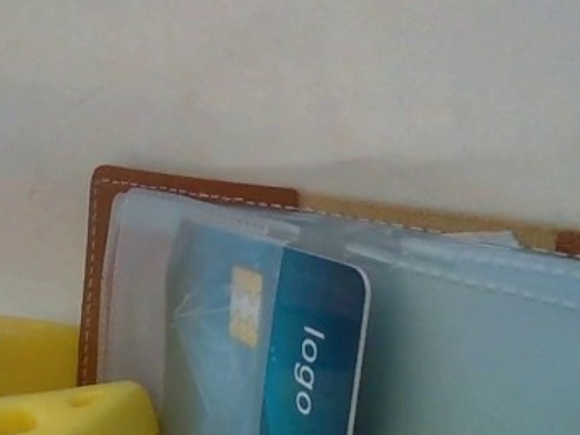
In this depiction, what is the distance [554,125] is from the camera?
0.262ft

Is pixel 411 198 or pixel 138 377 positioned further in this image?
pixel 138 377

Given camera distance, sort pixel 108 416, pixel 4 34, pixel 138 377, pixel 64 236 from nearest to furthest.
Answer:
pixel 108 416
pixel 138 377
pixel 64 236
pixel 4 34

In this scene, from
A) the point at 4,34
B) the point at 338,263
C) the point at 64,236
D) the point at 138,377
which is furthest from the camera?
the point at 4,34

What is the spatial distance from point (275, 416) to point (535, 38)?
59 millimetres

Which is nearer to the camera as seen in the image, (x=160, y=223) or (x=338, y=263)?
(x=338, y=263)

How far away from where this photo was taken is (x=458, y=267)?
8.0cm

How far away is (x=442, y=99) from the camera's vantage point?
0.297 feet

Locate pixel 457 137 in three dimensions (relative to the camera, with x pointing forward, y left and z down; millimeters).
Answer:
(89, -23, -11)

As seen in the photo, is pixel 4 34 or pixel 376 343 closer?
pixel 376 343

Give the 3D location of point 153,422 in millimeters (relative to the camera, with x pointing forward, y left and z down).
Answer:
(116, 25, 38)

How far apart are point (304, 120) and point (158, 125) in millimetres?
41

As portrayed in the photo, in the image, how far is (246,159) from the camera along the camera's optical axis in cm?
11.7

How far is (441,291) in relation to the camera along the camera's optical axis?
0.265 feet

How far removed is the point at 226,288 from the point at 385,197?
0.096ft

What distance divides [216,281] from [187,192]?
2.9 cm

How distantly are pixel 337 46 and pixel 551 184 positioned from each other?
41mm

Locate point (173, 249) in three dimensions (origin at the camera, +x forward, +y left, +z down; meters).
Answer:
(0.117, 0.021, 0.006)

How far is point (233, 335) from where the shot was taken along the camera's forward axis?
10.1 centimetres

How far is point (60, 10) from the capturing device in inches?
6.48

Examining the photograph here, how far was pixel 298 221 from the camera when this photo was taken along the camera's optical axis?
97mm

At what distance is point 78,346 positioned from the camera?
14.6 cm

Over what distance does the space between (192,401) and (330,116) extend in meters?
0.054
